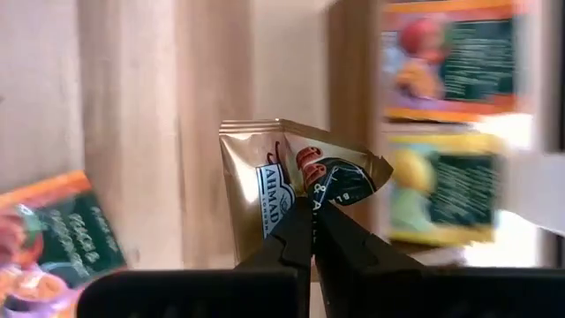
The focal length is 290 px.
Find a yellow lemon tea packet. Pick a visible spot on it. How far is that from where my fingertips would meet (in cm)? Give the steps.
Where the fingertips would meet: pixel (316, 207), depth ≈ 10.9 cm
Yellow lemon tea packet: pixel (442, 204), depth ≈ 16.3 cm
Ahead = object depth - fingertip depth = 16.3 - 10.9 = 5.4 cm
Right of the fingertips ≈ 7.8 cm
Down from the fingertips ≈ 0.8 cm
Total distance = √(ahead² + right² + down²) = √(5.4² + 7.8² + 0.8²) = 9.5 cm
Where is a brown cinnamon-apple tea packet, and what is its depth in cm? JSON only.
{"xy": [289, 160], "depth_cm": 10.7}
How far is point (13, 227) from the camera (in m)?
0.13
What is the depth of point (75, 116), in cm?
13.8
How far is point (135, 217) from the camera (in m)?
0.15
